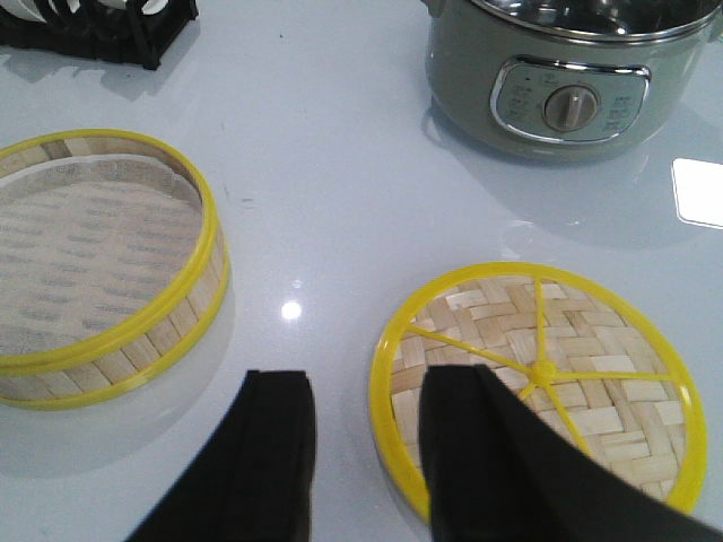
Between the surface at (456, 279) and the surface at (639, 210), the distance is 0.200 meters.
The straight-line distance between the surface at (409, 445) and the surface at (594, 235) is 0.260 meters.
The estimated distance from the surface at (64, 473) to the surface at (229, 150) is 0.313 meters.
